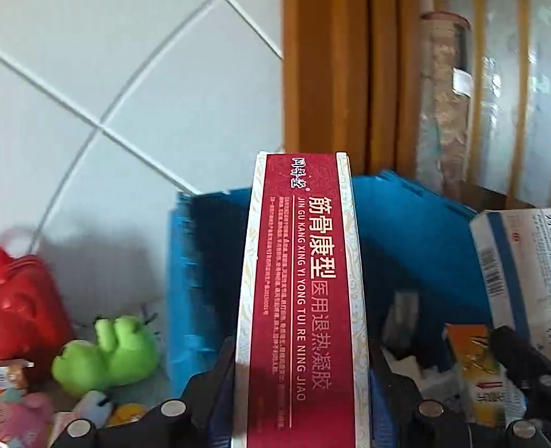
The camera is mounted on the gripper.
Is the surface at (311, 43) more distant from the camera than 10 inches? Yep
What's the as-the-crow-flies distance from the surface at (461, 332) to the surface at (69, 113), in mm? 735 millimetres
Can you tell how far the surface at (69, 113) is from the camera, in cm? 52.9 centimetres
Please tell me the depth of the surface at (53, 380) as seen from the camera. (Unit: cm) 46.4 centimetres
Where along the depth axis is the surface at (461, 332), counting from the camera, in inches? 11.2 inches
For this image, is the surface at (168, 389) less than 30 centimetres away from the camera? Nope
